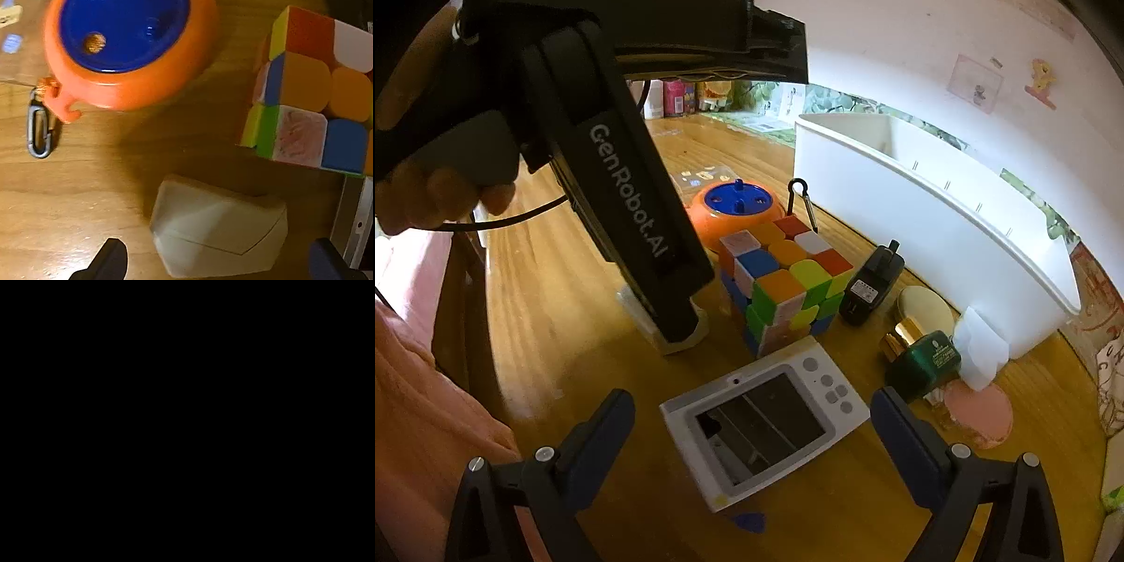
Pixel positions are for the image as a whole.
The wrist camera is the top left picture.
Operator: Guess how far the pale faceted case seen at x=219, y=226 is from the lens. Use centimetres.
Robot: 12.0 centimetres.
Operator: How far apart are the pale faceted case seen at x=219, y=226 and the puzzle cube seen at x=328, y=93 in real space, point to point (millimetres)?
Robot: 71 millimetres.
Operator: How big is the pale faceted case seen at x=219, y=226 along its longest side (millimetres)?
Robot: 63 millimetres.
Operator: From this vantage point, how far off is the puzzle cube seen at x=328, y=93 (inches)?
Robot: 3.4 inches.
